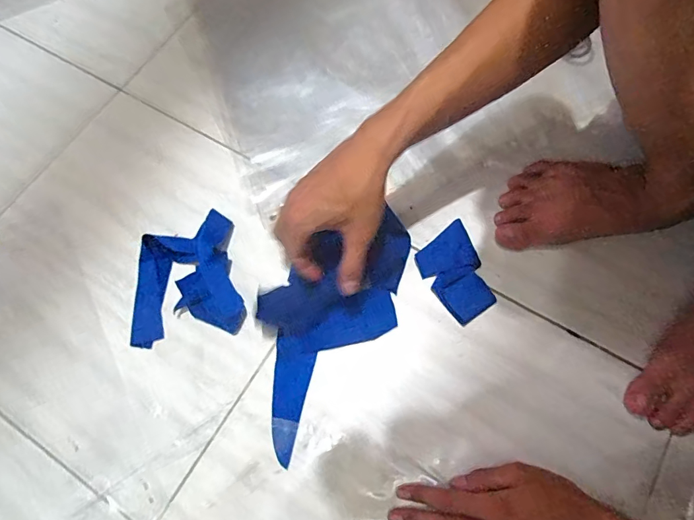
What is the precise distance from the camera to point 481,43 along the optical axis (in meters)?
0.361

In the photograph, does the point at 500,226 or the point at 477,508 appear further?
the point at 500,226

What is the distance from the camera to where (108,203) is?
1.781 feet

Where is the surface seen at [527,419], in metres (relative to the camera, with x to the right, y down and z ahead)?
(0.184, 0.162, 0.440)

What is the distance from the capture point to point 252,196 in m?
0.539

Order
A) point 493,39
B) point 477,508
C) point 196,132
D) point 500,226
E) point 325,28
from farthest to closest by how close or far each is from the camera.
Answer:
point 325,28 > point 196,132 > point 500,226 > point 477,508 > point 493,39

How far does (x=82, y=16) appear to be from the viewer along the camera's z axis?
0.662m

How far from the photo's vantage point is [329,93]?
59.4 centimetres

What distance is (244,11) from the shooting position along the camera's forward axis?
0.659 metres

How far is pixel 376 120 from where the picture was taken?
1.219 feet

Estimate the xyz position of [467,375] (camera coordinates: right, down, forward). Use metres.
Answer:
(0.129, 0.123, 0.461)

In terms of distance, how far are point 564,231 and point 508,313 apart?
0.118 metres

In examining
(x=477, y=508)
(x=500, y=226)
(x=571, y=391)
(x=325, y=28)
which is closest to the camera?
(x=477, y=508)

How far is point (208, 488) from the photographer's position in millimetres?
427

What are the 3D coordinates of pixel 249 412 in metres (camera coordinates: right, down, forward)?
(-0.101, 0.159, 0.454)

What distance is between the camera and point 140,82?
0.610 m

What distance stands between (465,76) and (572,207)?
8.86 inches

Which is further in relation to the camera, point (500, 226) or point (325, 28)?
point (325, 28)

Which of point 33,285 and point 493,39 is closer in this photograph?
point 493,39

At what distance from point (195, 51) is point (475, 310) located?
0.530 metres

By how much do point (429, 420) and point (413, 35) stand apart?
0.520 meters

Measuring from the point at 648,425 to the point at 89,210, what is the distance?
2.204 feet

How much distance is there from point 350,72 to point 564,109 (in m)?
0.289
